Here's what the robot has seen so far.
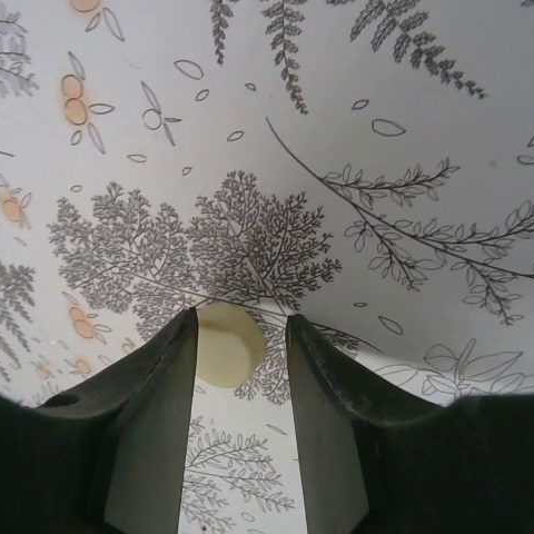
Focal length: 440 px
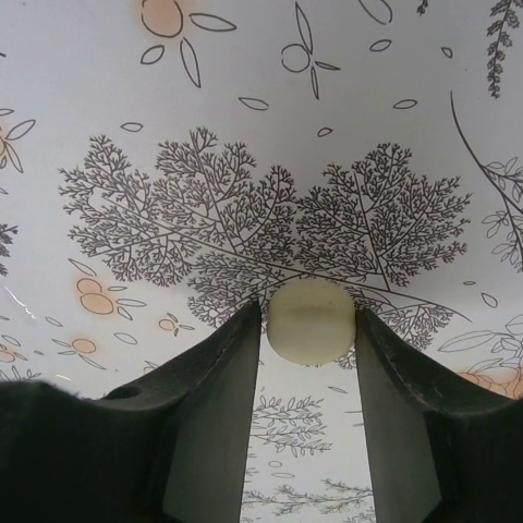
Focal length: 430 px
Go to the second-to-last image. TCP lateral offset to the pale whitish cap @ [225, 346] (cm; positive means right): -0.6
